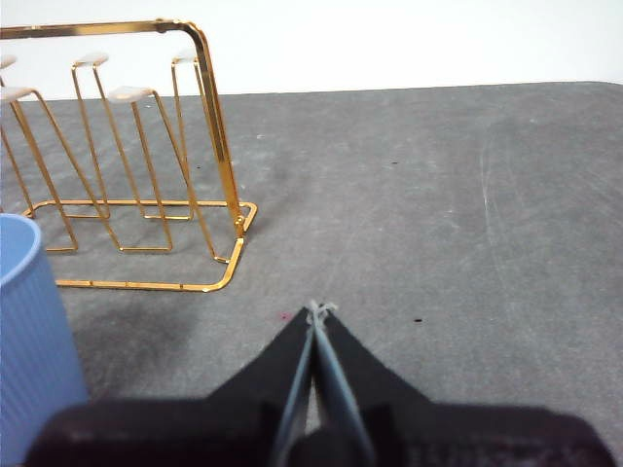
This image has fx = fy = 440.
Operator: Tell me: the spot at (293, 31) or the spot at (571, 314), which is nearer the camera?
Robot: The spot at (571, 314)
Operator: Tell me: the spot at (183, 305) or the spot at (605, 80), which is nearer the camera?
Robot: The spot at (183, 305)
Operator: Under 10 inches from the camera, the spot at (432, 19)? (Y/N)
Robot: N
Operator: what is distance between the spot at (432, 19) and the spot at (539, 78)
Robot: 8 inches
